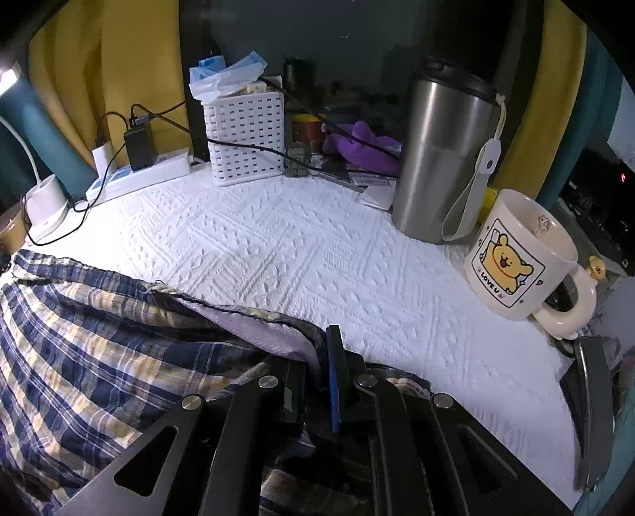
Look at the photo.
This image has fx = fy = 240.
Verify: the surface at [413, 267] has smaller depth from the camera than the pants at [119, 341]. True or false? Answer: False
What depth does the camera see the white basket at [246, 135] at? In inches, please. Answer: 9.7 inches
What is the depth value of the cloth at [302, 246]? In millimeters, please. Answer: 212 millimeters
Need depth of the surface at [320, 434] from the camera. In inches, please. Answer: 3.5 inches
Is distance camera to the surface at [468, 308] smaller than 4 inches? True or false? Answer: False
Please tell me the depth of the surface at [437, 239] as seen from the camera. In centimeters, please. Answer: 21.8 centimeters
